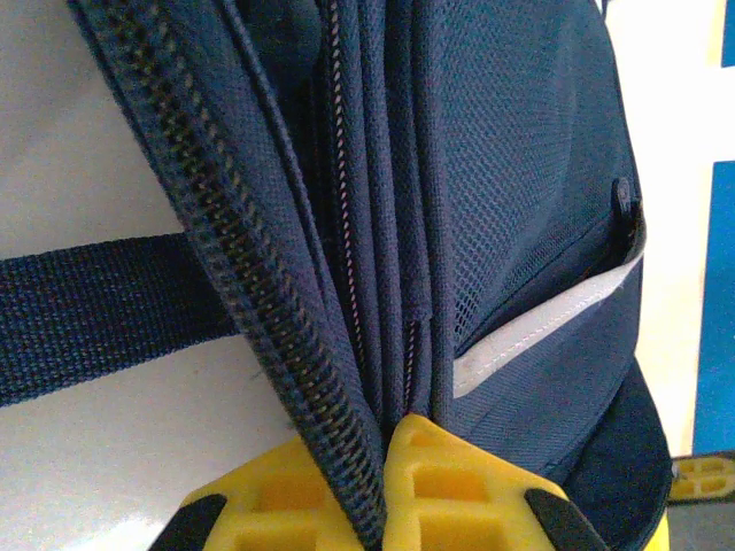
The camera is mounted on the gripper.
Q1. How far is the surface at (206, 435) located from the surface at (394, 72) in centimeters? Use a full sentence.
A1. The 3D distance between the surface at (206, 435) and the surface at (394, 72) comes to 10.6 centimeters.

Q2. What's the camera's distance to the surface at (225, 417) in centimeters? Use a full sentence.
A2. Seen from the camera, the surface at (225, 417) lies at a depth of 13.2 centimeters.

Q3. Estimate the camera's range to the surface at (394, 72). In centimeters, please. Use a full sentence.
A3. The surface at (394, 72) has a depth from the camera of 8.2 centimeters.

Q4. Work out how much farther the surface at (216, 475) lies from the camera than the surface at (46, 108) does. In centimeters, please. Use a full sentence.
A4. The depth of the surface at (216, 475) minus the depth of the surface at (46, 108) comes out to 3.9 centimeters.

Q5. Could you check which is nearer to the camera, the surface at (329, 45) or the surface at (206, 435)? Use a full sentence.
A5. Of the surface at (329, 45) and the surface at (206, 435), the lower depth value goes to the surface at (329, 45).

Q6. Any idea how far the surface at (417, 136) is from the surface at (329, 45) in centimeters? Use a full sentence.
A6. Measured point to point, the surface at (417, 136) and the surface at (329, 45) are 2.2 centimeters apart.

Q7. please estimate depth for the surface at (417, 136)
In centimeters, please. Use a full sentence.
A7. The estimated depth of the surface at (417, 136) from the camera is 8.4 centimeters.

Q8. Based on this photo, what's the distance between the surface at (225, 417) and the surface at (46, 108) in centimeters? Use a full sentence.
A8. Going straight from the surface at (225, 417) to the surface at (46, 108) covers 8.9 centimeters.

